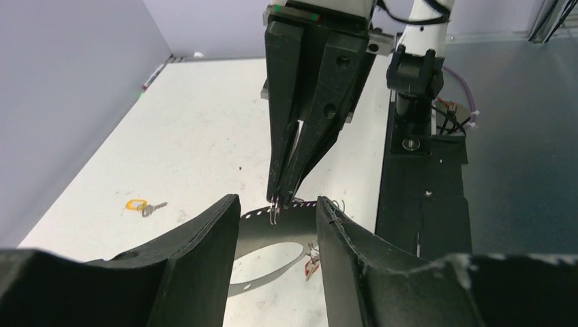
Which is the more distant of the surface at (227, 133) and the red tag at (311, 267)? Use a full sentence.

Of the surface at (227, 133) and the red tag at (311, 267), the more distant from the viewpoint is the surface at (227, 133).

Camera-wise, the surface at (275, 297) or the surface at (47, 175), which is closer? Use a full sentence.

Of the surface at (275, 297) and the surface at (47, 175), the shallower in depth is the surface at (275, 297).

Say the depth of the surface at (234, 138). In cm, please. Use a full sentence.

The distance between the lens and the surface at (234, 138) is 66.9 cm.

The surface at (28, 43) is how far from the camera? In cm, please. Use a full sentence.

The camera is separated from the surface at (28, 43) by 62.7 cm.

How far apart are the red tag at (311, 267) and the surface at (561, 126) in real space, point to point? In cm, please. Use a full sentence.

distance from the red tag at (311, 267) to the surface at (561, 126) is roughly 49.3 cm

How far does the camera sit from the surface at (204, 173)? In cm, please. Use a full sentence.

Along the camera's viewing axis, the surface at (204, 173) is 62.3 cm out.

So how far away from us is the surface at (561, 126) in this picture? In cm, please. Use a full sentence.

By my estimate, the surface at (561, 126) is 50.4 cm from the camera.

